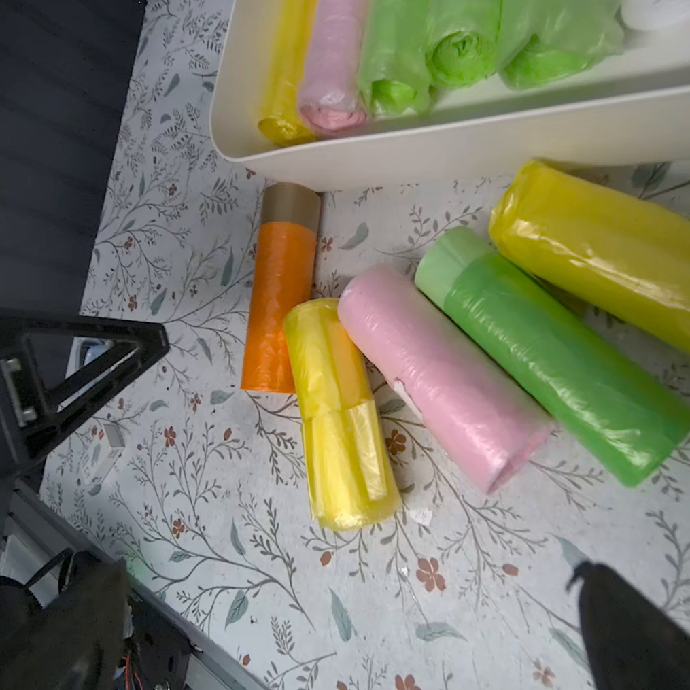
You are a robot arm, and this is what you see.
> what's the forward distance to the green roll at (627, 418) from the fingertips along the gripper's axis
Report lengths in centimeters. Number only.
9.5
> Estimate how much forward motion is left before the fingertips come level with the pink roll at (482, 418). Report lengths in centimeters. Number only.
11.8
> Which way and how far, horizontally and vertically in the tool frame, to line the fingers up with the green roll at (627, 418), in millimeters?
113 right, 29 down
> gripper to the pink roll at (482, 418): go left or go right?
right
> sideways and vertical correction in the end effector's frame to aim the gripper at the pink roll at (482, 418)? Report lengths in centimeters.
6.0 right, 4.7 down
